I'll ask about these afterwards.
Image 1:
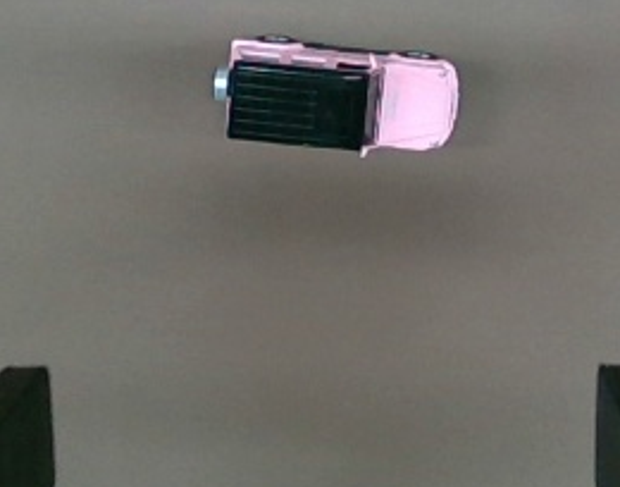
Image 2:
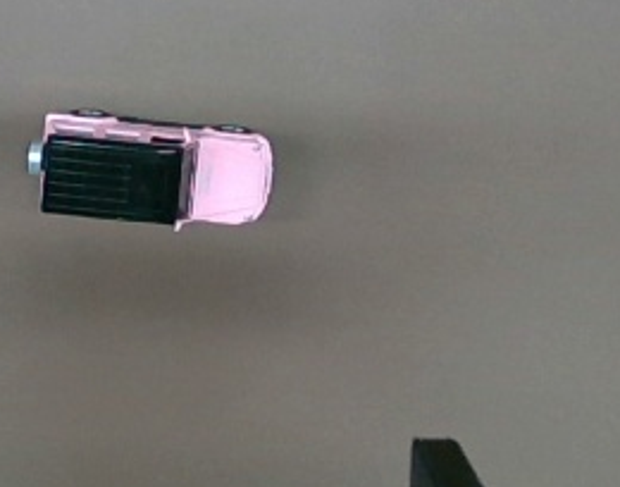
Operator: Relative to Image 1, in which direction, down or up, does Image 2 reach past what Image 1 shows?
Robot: up
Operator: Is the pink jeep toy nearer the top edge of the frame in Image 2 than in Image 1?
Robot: no
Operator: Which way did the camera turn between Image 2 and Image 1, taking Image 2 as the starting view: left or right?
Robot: left
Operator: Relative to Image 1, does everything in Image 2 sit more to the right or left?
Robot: left
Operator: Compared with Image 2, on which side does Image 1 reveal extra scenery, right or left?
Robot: left
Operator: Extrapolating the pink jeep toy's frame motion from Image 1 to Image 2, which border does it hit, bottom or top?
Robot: bottom
